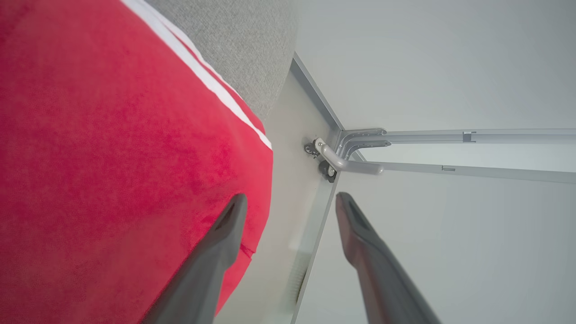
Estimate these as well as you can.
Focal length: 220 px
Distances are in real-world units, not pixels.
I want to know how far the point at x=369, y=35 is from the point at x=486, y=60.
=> ~261 millimeters
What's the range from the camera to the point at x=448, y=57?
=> ~493 millimeters
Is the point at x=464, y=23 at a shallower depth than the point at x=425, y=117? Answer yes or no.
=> yes
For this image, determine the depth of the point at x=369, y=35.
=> ~507 millimeters
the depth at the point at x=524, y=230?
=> ~497 millimeters
